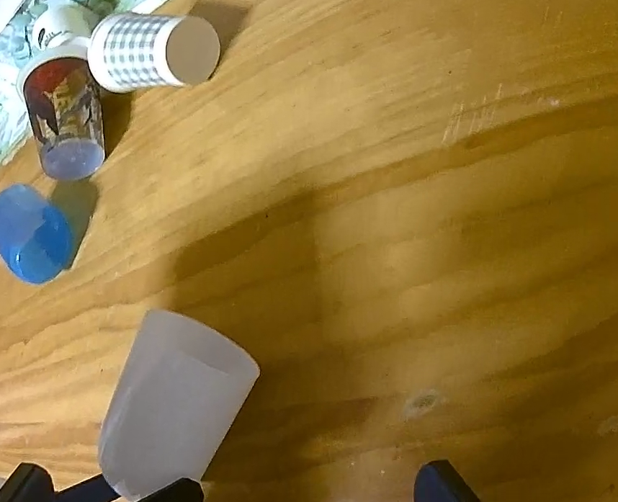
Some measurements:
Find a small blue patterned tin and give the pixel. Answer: small blue patterned tin not found
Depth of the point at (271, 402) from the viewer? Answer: approx. 8.3 inches
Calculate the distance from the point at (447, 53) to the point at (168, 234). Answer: approx. 8.1 inches
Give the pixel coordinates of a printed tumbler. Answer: (63, 117)
